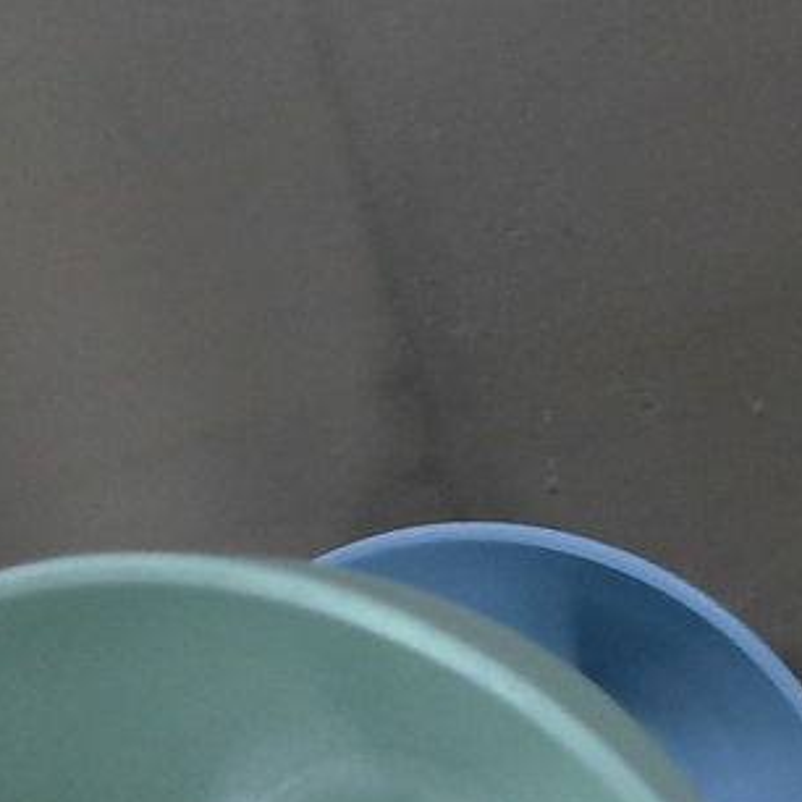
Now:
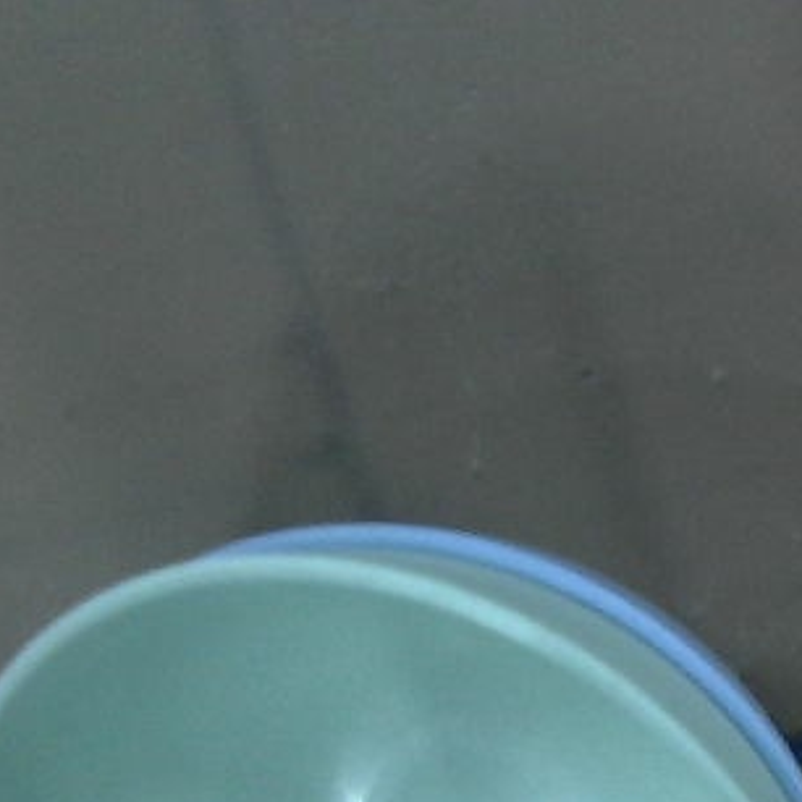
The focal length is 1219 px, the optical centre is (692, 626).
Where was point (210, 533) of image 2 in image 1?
[320, 539]
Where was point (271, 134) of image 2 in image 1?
[384, 202]
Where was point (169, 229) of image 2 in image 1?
[294, 280]
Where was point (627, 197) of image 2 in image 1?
[684, 256]
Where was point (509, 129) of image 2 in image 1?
[586, 199]
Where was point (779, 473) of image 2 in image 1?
out of view
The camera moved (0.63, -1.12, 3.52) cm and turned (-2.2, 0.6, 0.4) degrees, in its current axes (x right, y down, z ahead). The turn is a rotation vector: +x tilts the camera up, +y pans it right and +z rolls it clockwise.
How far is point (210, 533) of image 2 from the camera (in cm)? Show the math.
In image 1: (320, 539)
Lens distortion: small
Corrected for the turn = (320, 539) rotated by (2.2, -0.6, -0.4) degrees = (304, 494)
Disparity in x = 304 − 210 = 94 px
Pixels from centre = 304 − 692 = -388 px
Depth = (focal length × move right − pixels from centre × move ahead) ÷ disparity = (1219 × 0.63 − (-388) × 3.52) ÷ 94 = (767.97 − (-1365.76)) ÷ 94 = 2133.73 ÷ 94 = 22.7 cm
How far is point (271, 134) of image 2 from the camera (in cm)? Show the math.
In image 1: (384, 202)
Lens distortion: small
Corrected for the turn = (384, 202) rotated by (2.2, -0.6, -0.4) degrees = (363, 150)
Disparity in x = 363 − 271 = 92 px
Pixels from centre = 363 − 692 = -329 px
Depth = (focal length × move right − pixels from centre × move ahead) ÷ disparity = (1219 × 0.63 − (-329) × 3.52) ÷ 92 = (767.97 − (-1158.08)) ÷ 92 = 1926.05 ÷ 92 = 20.9 cm
